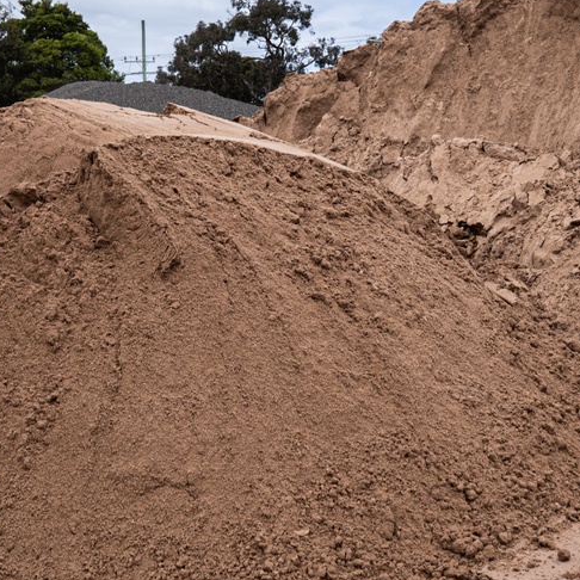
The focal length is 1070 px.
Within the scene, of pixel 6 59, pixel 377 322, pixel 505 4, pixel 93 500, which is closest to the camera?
pixel 93 500

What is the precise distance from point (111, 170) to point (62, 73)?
25.7 m

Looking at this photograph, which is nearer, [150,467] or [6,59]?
[150,467]

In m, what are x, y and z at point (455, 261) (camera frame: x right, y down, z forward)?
(1.09, -0.19, 7.31)

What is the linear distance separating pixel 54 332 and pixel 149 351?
20.1 inches

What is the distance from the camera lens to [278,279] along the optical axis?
598 centimetres

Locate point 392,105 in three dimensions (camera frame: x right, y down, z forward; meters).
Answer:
(0.98, -1.80, 10.67)

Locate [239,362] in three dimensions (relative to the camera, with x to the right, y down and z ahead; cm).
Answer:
(-26, 37, 549)

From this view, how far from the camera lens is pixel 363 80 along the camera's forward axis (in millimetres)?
11070

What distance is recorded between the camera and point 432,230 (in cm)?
753

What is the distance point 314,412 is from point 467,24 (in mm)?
5911

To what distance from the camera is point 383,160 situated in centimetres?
1028

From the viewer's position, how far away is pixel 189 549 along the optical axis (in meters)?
4.87

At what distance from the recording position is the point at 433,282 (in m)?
6.77

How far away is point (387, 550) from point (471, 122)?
5772 millimetres

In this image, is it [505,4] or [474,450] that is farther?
[505,4]

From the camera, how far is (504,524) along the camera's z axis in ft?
17.8

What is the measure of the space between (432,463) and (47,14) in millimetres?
28247

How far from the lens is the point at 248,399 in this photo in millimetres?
5391

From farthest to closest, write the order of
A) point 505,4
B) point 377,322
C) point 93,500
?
point 505,4, point 377,322, point 93,500

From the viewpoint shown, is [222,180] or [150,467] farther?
[222,180]

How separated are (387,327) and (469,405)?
613mm

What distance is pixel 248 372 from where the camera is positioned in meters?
5.48
